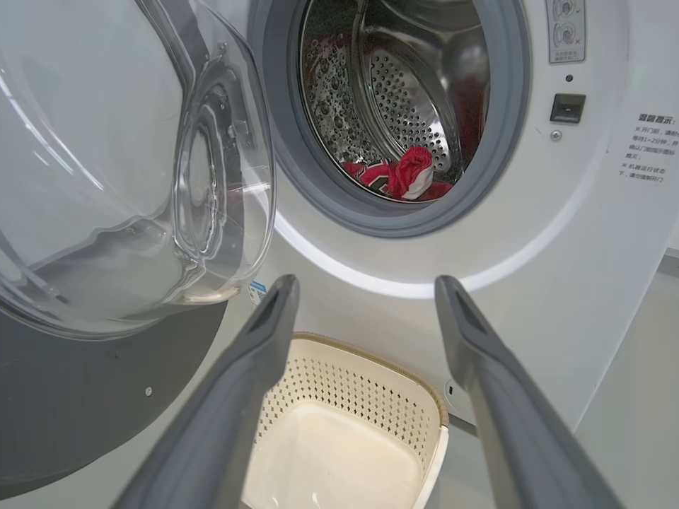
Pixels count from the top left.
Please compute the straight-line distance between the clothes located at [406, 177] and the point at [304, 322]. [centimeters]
About 30.0 centimetres.
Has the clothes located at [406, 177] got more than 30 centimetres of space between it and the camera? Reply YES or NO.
YES.
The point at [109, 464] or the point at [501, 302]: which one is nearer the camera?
The point at [501, 302].
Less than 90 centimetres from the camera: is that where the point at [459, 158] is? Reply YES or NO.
YES.
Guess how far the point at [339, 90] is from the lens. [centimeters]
About 65.7 centimetres.
